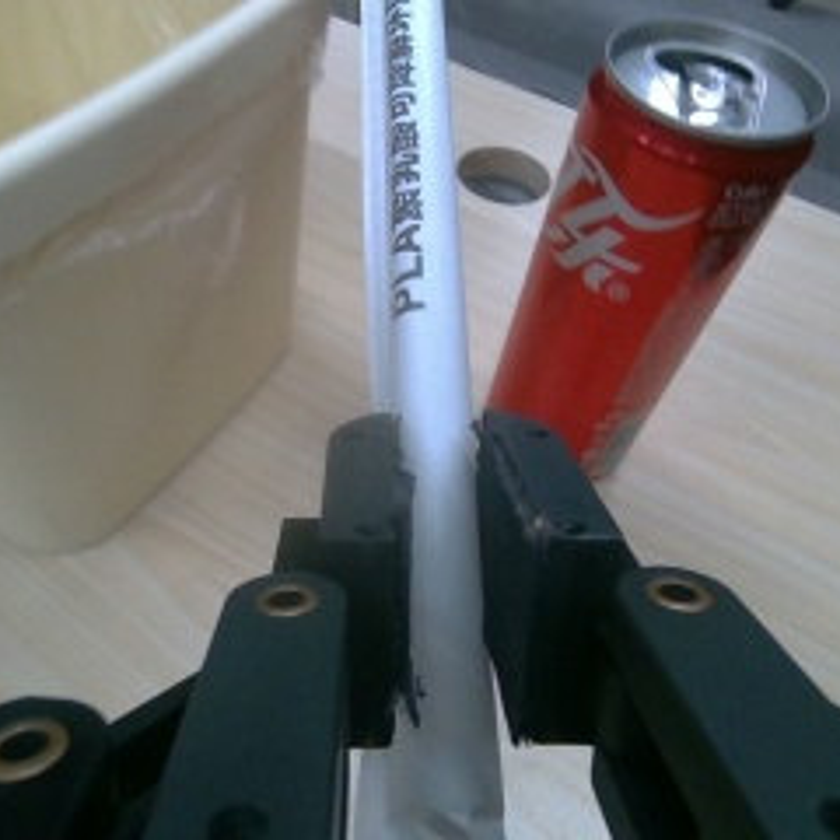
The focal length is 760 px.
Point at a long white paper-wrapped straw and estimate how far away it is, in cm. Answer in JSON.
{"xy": [418, 264], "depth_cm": 12.1}
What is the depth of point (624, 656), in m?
0.069
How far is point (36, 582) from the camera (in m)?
0.246
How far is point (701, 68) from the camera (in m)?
0.188
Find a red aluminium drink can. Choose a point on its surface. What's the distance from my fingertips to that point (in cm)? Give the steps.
Where the fingertips would meet: at (426, 479), depth ~ 11.2 cm
Red aluminium drink can: at (638, 246), depth ~ 19.3 cm
Forward = object depth - fingertip depth = 19.3 - 11.2 = 8.1 cm
Right of the fingertips ~ 6.1 cm
Down from the fingertips ~ -5.3 cm
Straight-line distance = sqrt(forward**2 + right**2 + down**2) = sqrt(8.1**2 + 6.1**2 + (-5.3)**2) = 11.4 cm
